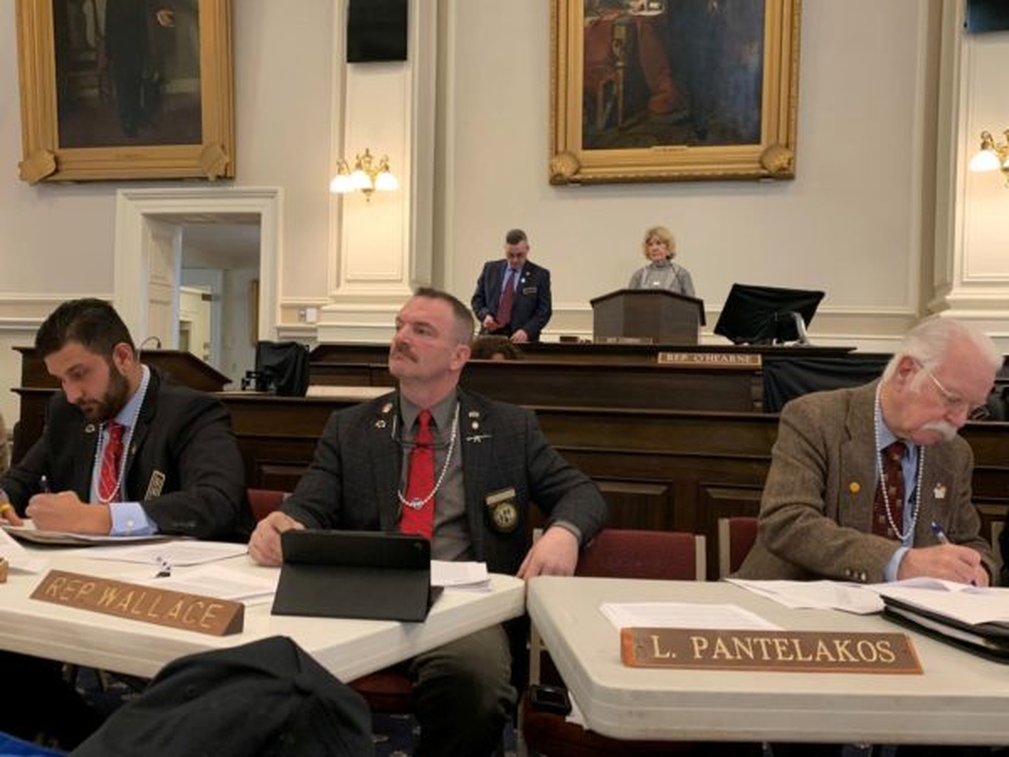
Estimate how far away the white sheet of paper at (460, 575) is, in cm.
157.4
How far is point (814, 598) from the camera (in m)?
1.548
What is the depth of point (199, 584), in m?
1.462
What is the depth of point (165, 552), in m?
1.769
